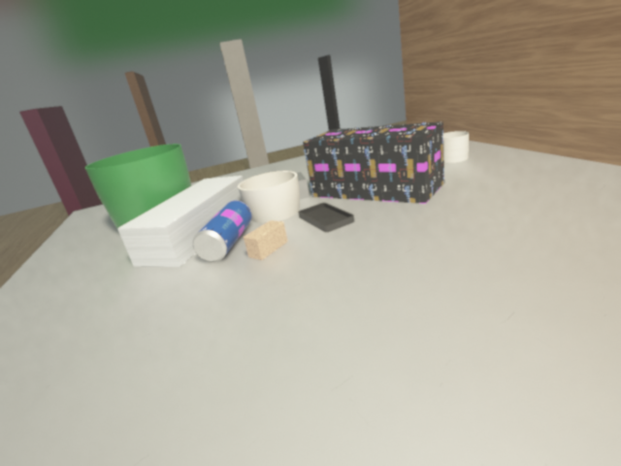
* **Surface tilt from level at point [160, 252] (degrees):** 90
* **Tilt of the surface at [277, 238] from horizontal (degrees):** 90
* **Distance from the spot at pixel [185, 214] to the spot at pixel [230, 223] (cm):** 7.2
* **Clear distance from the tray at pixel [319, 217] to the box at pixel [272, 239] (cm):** 5.8
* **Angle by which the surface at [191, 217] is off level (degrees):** 90
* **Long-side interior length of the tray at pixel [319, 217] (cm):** 9.7
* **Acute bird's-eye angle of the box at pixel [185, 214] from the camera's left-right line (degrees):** 72
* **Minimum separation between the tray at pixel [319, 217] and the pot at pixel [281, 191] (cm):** 1.4
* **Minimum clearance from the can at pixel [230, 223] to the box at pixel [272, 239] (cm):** 2.8
